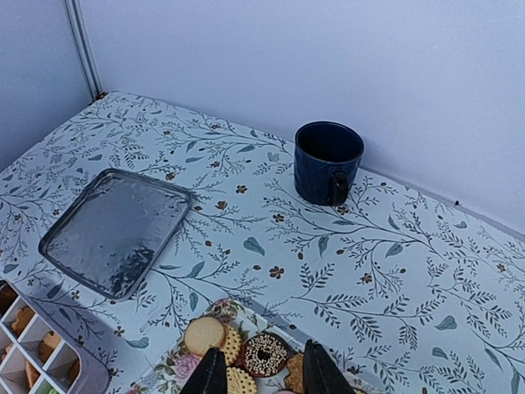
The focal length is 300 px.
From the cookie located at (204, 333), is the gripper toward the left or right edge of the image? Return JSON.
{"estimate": "right"}

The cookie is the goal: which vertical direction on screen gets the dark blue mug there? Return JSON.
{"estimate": "down"}

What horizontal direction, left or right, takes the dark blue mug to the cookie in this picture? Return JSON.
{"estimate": "left"}

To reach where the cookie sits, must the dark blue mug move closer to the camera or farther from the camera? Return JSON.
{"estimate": "closer"}

